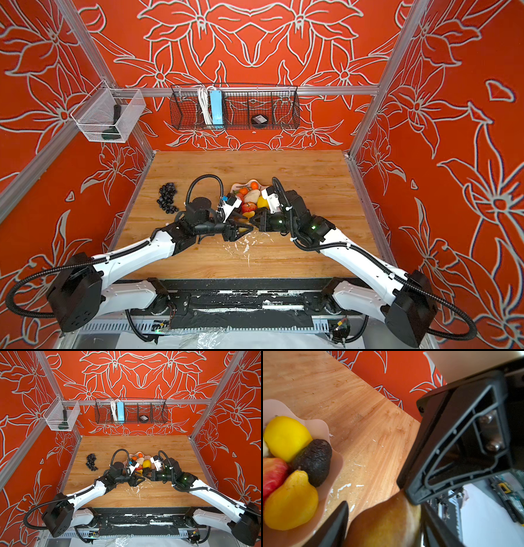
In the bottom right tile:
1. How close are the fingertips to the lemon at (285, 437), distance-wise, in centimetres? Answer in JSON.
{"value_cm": 20}
